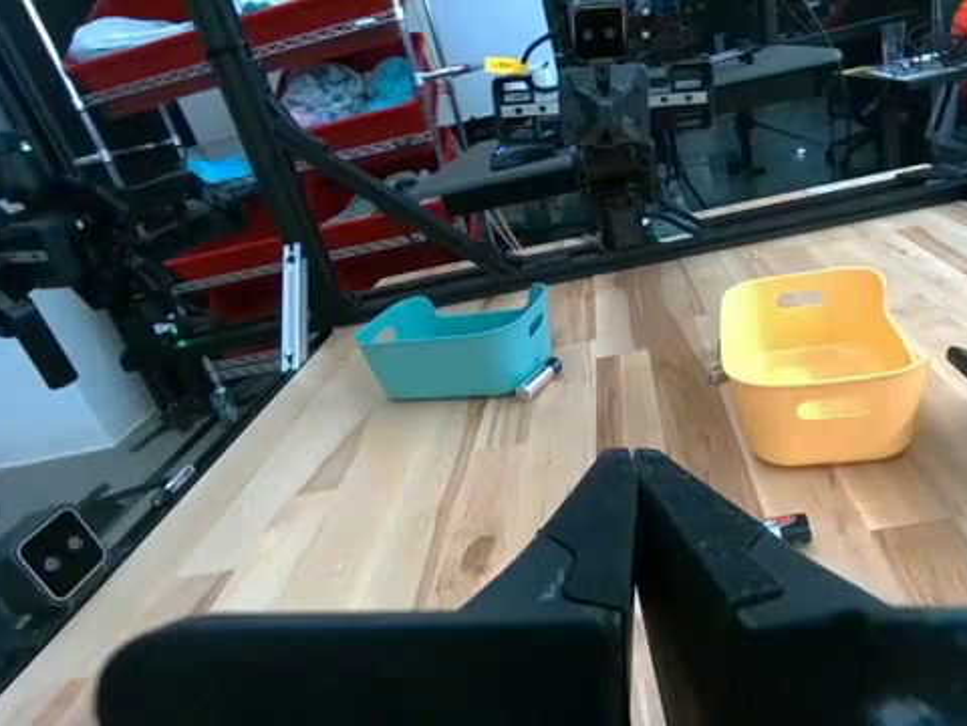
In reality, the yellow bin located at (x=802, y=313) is 0.107 m wide.
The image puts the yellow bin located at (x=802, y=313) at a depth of 0.450 m.
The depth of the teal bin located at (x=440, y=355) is 0.509 m.
